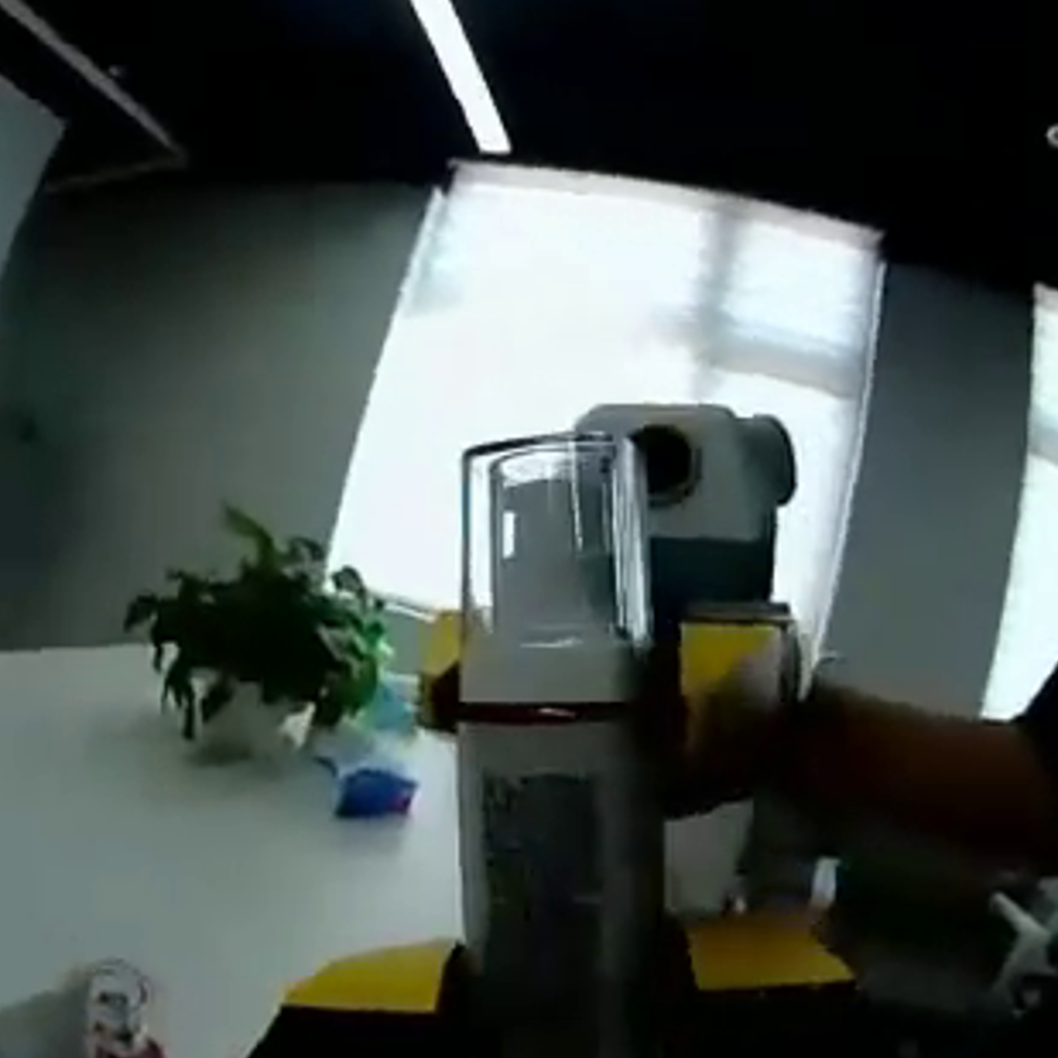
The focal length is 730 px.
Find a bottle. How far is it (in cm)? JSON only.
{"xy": [559, 806], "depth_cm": 9.7}
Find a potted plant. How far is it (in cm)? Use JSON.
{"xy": [265, 641], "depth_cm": 98.8}
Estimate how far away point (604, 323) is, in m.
2.517
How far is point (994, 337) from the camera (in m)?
2.245
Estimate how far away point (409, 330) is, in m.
2.631
